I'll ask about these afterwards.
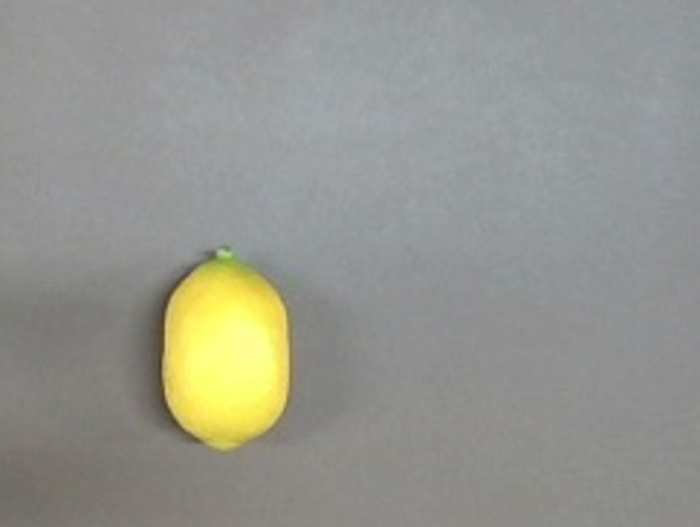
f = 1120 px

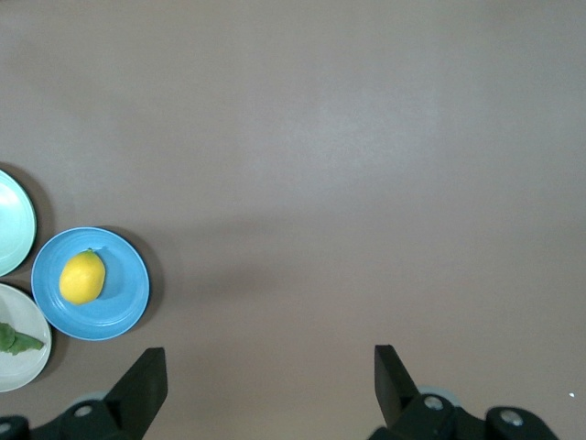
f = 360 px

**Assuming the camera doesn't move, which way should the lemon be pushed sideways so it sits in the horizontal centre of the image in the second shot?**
Right.

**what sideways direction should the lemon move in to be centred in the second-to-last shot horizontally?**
Right.

